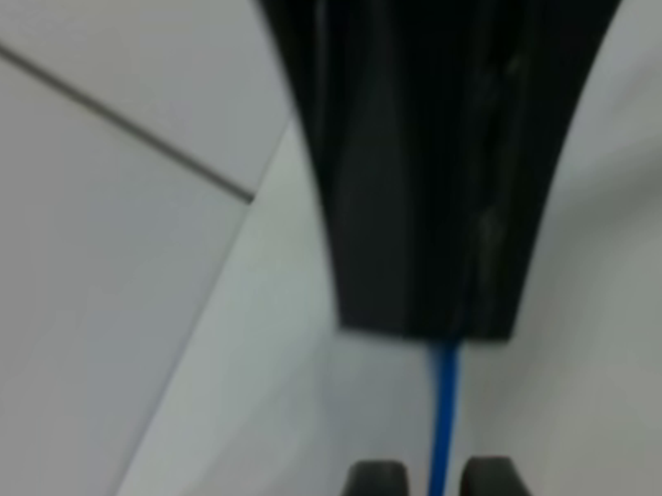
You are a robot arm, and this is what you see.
pixel x=513, y=158 camera range (cm): 13.4
pixel x=109, y=86 depth (from camera) (cm): 58.2
spatial distance pixel x=316, y=373 to pixel x=615, y=189 (cm): 16.3
camera-to-pixel x=107, y=104 distance (cm): 58.1
viewer distance to pixel x=212, y=99 (cm): 61.0
farther of pixel x=316, y=373 and pixel x=615, y=189: pixel x=316, y=373
lens-to-pixel x=659, y=206 distance (cm): 31.5
estimated 3D distance, pixel x=513, y=158 to pixel x=107, y=104 (cm): 47.6
